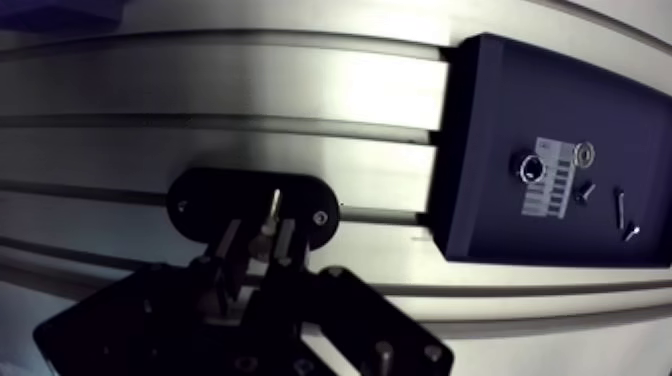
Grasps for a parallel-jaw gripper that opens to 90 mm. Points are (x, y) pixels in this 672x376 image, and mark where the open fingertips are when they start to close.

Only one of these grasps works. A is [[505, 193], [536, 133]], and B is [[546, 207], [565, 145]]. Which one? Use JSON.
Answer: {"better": "A", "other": "misses"}

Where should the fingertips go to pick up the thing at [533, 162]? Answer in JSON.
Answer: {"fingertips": [[514, 197], [534, 132]]}

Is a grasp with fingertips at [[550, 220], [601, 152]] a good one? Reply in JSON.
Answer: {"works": false, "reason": "slips"}

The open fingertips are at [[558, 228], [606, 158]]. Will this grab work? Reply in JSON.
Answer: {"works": true}

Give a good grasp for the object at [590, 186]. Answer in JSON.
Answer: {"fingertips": [[572, 162], [592, 222]]}

